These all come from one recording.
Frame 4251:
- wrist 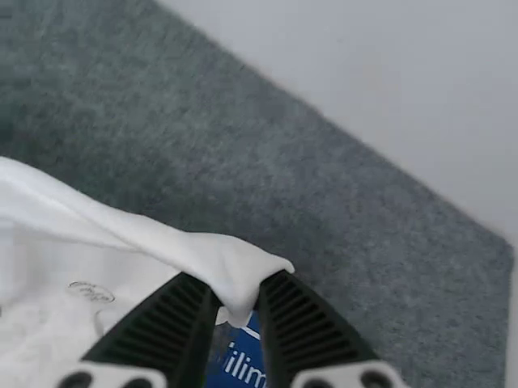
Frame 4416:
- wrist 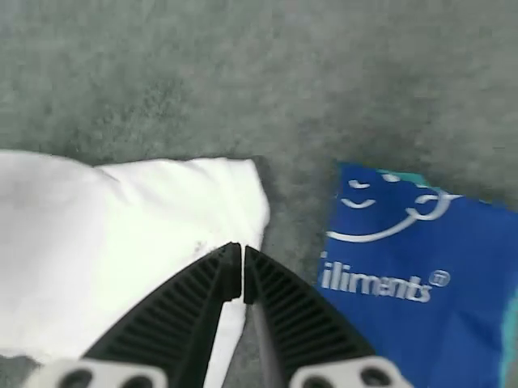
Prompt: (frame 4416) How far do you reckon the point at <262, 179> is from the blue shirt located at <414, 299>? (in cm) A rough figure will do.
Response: 14 centimeters

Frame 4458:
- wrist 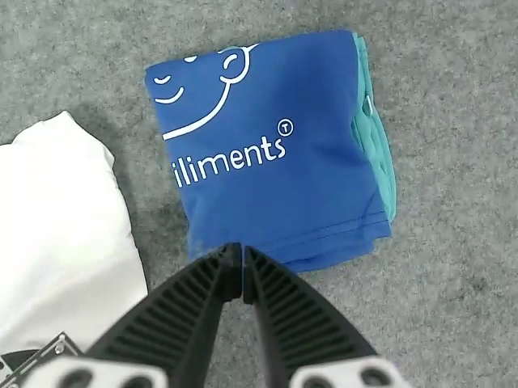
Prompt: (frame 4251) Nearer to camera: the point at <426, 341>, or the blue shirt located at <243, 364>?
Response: the blue shirt located at <243, 364>

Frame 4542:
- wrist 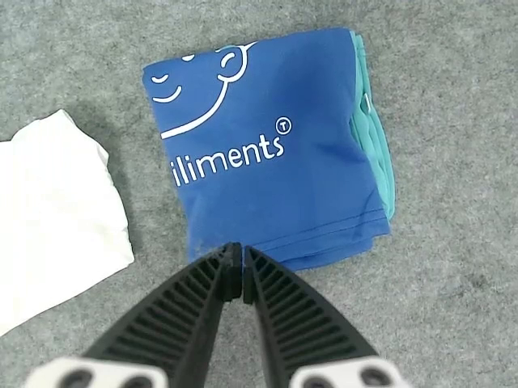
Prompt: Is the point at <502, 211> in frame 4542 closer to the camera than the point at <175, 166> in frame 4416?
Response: no

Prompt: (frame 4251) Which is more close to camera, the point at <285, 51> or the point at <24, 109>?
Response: the point at <24, 109>

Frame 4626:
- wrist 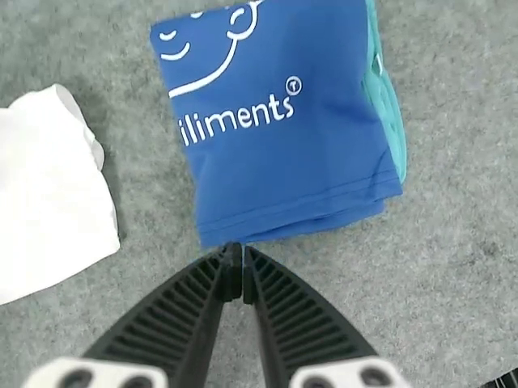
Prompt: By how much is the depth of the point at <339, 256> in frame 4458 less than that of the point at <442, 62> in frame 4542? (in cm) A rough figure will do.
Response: 5 centimeters

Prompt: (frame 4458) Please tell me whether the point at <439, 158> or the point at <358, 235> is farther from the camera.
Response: the point at <439, 158>

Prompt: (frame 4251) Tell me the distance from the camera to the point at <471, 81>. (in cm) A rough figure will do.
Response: 34 centimeters

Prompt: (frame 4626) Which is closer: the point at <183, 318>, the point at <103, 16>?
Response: the point at <183, 318>

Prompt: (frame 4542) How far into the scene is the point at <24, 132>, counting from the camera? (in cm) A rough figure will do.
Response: 28 centimeters

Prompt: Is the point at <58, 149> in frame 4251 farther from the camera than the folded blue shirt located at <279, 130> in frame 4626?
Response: yes

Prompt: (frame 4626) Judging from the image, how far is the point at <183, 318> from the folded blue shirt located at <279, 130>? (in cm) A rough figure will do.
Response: 19 centimeters

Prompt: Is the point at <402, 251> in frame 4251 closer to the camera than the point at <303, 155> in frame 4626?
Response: no

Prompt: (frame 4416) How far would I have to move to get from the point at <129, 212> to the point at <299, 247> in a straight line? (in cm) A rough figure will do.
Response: 13 centimeters

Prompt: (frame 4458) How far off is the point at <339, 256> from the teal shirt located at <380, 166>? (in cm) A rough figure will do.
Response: 8 centimeters

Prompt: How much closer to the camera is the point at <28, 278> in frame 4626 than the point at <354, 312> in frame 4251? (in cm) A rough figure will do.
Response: 14 centimeters

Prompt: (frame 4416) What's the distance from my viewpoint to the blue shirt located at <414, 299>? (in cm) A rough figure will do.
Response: 26 centimeters

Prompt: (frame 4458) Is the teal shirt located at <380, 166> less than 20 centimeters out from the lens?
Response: no

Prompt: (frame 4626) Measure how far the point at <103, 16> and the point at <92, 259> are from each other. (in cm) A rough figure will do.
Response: 19 centimeters

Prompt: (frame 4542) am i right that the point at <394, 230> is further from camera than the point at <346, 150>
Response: yes

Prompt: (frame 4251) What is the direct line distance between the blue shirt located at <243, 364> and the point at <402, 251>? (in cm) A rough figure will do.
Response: 26 centimeters

